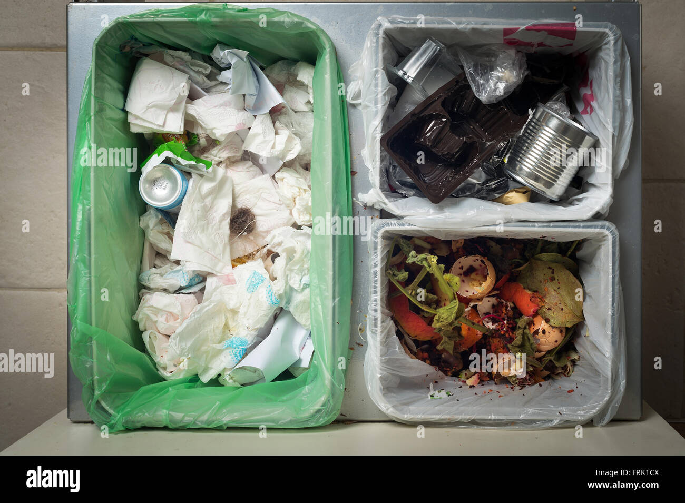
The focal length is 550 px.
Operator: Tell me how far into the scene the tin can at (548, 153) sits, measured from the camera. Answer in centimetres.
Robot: 56.1 cm
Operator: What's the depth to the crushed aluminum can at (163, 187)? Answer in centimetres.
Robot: 62.6 cm
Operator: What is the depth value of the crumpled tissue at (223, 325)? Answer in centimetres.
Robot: 63.5 cm
